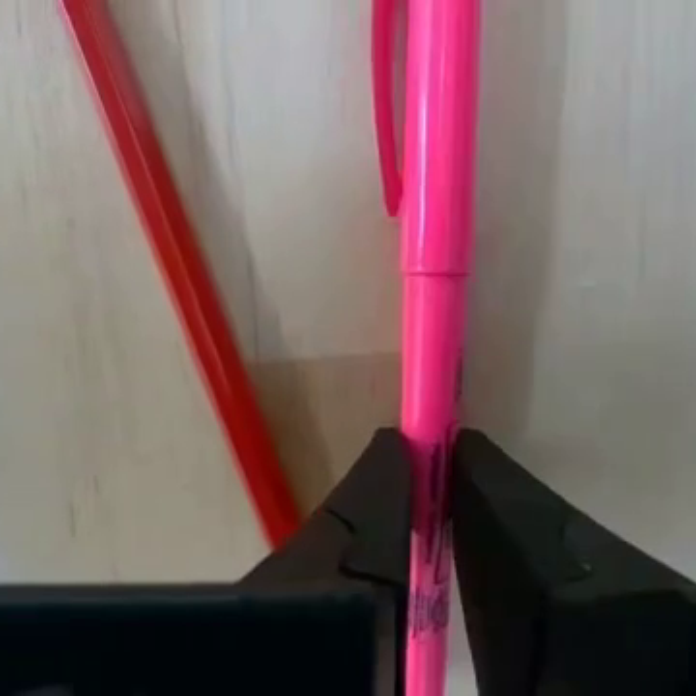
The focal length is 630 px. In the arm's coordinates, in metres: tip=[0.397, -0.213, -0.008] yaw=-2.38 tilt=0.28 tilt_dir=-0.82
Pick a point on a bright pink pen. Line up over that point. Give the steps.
Bright pink pen: at (437, 194)
Where the gripper would land: (440, 462)
Offset right in the picture ≈ -0.002 m
Offset up in the picture ≈ 0.042 m
Picture right, in the arm's axes = (cos(yaw), sin(yaw)) = (cos(-2.38), sin(-2.38)) = (-0.724, -0.690)
Picture up, in the arm's axes = (-sin(yaw), cos(yaw)) = (0.690, -0.724)
Move = offset right × picture right + offset up × picture up = -0.002 × (-0.724, -0.690) + 0.042 × (0.690, -0.724) = (0.030, -0.029) m
New position = tip + move = (0.397, -0.213) + (0.030, -0.029) = (0.427, -0.242) m
Distance to move = √(0.030² + (-0.029)²) = 0.042 m
Lined up already (within 0.02 m)? 0.042 ≥ 0.02, so no
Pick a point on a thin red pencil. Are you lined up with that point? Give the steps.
Thin red pencil: at (176, 290)
Where the gripper would land: (440, 462)
Offset right in the picture ≈ -0.042 m
Offset up in the picture ≈ 0.029 m
Picture right, in the arm's axes = (cos(yaw), sin(yaw)) = (cos(-2.38), sin(-2.38)) = (-0.724, -0.690)
Picture up, in the arm's axes = (-sin(yaw), cos(yaw)) = (0.690, -0.724)
Move = offset right × picture right + offset up × picture up = -0.042 × (-0.724, -0.690) + 0.029 × (0.690, -0.724) = (0.050, 0.008) m
New position = tip + move = (0.397, -0.213) + (0.050, 0.008) = (0.447, -0.205) m
Distance to move = √(0.050² + 0.008²) = 0.051 m
Lined up (within 0.02 m)? 0.051 ≥ 0.02, so no
